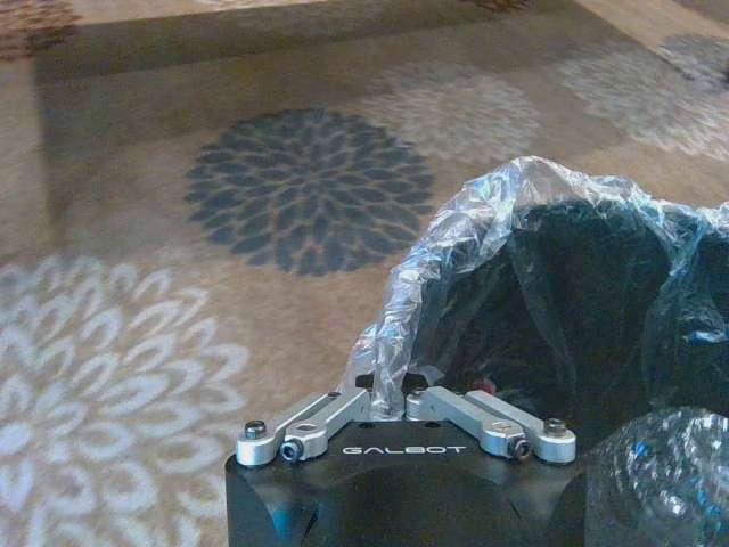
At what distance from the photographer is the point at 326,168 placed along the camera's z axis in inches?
28.25

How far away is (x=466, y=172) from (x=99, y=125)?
0.605m

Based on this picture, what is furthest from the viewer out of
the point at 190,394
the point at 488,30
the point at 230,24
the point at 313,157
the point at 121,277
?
the point at 488,30

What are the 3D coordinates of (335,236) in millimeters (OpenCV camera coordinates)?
(-42, -60, 632)

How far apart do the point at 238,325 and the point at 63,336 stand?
19.3 centimetres

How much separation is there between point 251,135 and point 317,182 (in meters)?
0.159

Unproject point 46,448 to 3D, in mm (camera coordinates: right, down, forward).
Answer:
(-310, 165, 432)

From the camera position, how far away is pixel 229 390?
0.485 metres

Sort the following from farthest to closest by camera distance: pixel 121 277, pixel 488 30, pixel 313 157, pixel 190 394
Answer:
pixel 488 30, pixel 313 157, pixel 121 277, pixel 190 394

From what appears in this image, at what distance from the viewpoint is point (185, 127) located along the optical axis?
0.745m

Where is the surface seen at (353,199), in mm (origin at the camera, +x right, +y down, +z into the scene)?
(-18, -119, 678)

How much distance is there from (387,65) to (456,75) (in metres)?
0.143

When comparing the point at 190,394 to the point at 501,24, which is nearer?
the point at 190,394

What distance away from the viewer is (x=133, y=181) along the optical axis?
65.9cm

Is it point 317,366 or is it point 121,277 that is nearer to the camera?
point 317,366

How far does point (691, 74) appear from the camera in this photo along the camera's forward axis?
1034mm

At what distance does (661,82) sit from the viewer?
3.273ft

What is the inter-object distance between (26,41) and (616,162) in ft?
3.689

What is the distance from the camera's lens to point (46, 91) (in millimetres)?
767

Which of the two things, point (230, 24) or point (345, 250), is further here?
point (230, 24)

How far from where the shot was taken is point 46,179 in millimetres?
644

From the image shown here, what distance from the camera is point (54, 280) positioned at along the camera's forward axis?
0.545 m

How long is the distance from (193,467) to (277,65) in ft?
2.486
